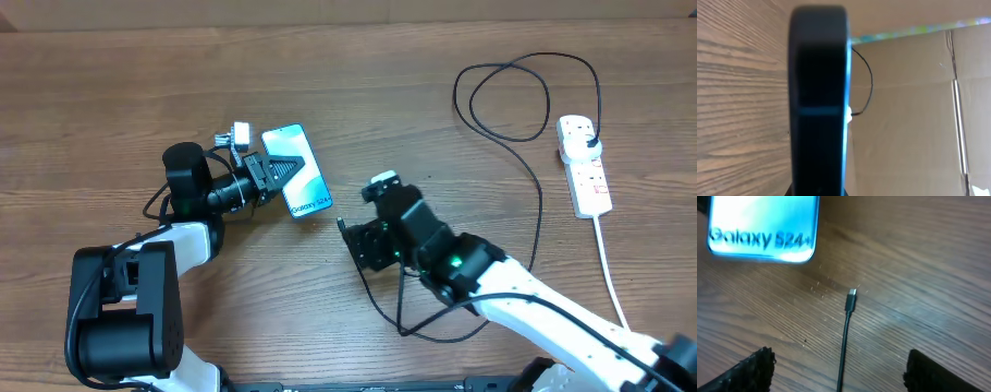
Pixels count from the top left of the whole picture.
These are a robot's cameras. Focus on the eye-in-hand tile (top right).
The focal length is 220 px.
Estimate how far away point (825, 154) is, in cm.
5.5
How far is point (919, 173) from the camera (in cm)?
91.3
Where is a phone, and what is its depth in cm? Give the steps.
Pixel: (819, 102)
Edge pixels: (789, 117), (845, 117)
Size in the image = 845 - 789 = 56 px
True size ~ 1.3 cm
Depth = focal length * true size / size in the image = 220 * 1.3 / 56 = 5.1 cm
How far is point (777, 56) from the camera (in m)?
0.344
